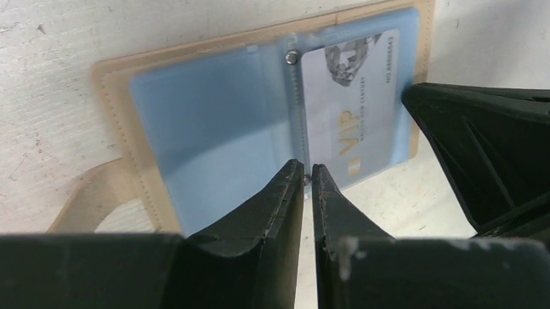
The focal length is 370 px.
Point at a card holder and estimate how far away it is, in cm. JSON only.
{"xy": [212, 113], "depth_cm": 15.9}
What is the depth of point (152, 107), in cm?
14.7
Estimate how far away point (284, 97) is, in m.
0.172
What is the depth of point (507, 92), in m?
0.173
